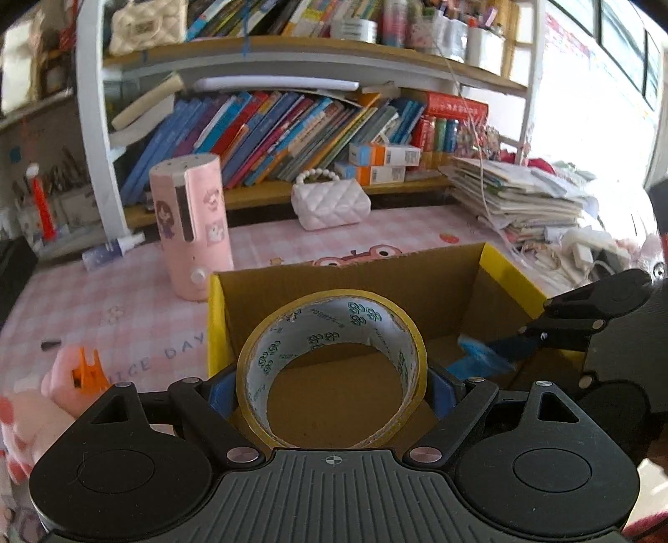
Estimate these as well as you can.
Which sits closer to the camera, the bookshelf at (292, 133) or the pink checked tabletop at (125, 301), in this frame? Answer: Between the bookshelf at (292, 133) and the pink checked tabletop at (125, 301), the one more in the foreground is the pink checked tabletop.
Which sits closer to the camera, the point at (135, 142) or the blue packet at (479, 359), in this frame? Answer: Between the point at (135, 142) and the blue packet at (479, 359), the one more in the foreground is the blue packet at (479, 359).
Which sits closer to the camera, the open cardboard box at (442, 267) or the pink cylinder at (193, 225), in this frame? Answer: Between the open cardboard box at (442, 267) and the pink cylinder at (193, 225), the one more in the foreground is the open cardboard box.
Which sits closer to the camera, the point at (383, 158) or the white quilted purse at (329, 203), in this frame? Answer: Between the point at (383, 158) and the white quilted purse at (329, 203), the one more in the foreground is the white quilted purse at (329, 203).
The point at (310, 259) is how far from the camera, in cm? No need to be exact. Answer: The estimated depth of the point at (310, 259) from the camera is 45 centimeters.
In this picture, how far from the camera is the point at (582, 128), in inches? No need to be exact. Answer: In camera coordinates, the point at (582, 128) has a depth of 43 inches.
